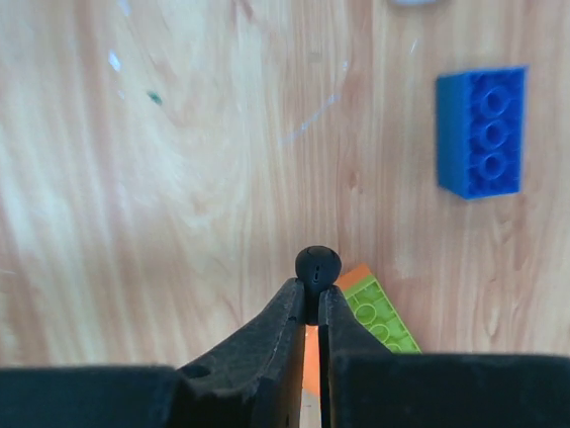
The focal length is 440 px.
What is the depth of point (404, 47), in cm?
24.1
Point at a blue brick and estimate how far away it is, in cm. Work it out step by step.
Pixel: (478, 95)
Opposite edges: (481, 70), (481, 197)
Size in the image = 197 − 70 = 127 px
True size ≈ 6.4 cm
Distance from the camera = focal length × true size / size in the image = 440 × 6.4 / 127 = 22.2 cm
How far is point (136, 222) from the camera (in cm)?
24.4
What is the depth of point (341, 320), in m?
0.107
